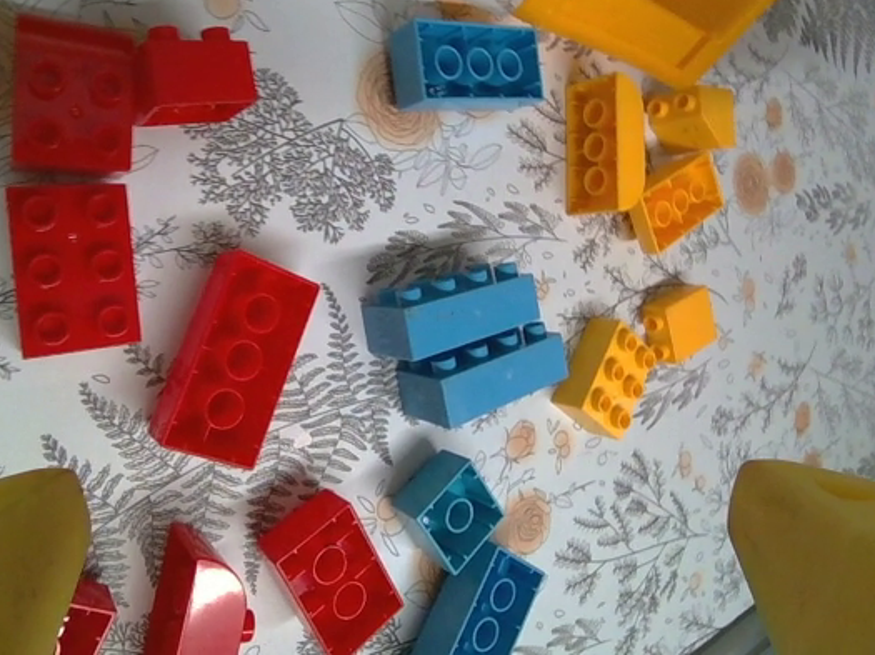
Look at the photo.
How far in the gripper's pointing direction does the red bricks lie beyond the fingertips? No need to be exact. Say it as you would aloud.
four inches
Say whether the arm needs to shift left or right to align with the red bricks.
left
